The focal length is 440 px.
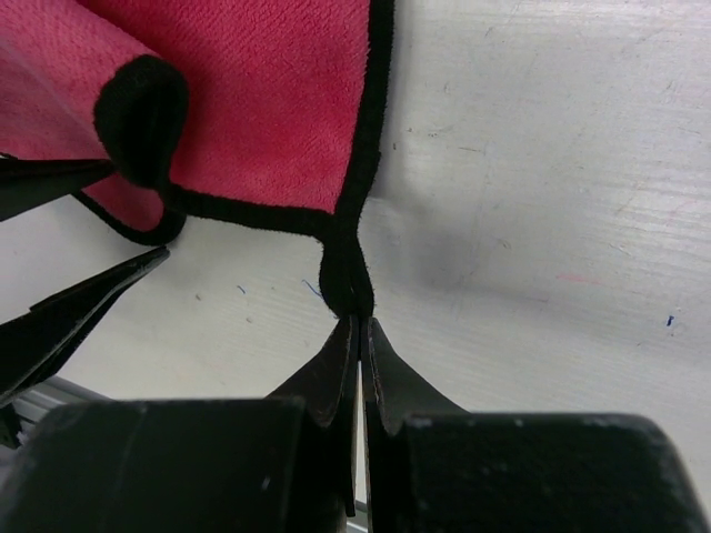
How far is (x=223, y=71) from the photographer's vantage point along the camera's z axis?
5.85 inches

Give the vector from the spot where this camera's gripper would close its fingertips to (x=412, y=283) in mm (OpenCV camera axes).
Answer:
(21, -14, 30)

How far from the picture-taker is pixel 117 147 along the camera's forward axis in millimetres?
138

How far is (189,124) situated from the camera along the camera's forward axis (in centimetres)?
16.0

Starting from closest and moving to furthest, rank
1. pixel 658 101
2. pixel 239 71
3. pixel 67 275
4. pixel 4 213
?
1. pixel 658 101
2. pixel 239 71
3. pixel 4 213
4. pixel 67 275

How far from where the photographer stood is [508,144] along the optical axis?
0.143m

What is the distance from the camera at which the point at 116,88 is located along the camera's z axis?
128 mm

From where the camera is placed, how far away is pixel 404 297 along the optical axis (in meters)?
0.184

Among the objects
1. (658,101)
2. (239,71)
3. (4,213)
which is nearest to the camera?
(658,101)

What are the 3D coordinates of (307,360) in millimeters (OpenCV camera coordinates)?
(-29, 44, 222)

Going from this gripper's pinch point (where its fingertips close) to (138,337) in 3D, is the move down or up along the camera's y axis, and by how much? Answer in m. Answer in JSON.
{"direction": "down", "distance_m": 0.021}

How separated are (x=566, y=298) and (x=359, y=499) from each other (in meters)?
0.169

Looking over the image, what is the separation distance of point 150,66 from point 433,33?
0.087m

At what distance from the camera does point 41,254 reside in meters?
0.269

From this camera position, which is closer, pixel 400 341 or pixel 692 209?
pixel 692 209

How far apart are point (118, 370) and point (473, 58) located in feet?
0.948

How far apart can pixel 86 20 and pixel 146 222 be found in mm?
100

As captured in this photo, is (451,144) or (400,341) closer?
(451,144)

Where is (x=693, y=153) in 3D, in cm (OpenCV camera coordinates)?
(9.6, -3.5, 12.5)

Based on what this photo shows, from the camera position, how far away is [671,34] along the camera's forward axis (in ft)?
0.381

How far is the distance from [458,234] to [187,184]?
10.9 centimetres

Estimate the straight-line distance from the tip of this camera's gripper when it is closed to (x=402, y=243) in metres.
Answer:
0.042

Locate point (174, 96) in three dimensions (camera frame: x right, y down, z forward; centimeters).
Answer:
(-6.1, -5.7, 13.9)

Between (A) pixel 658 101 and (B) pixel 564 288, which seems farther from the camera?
(B) pixel 564 288

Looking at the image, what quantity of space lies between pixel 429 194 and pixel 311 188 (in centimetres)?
4.4

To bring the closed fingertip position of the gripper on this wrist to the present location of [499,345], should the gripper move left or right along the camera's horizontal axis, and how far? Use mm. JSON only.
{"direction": "right", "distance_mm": 56}

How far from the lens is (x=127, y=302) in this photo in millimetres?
257
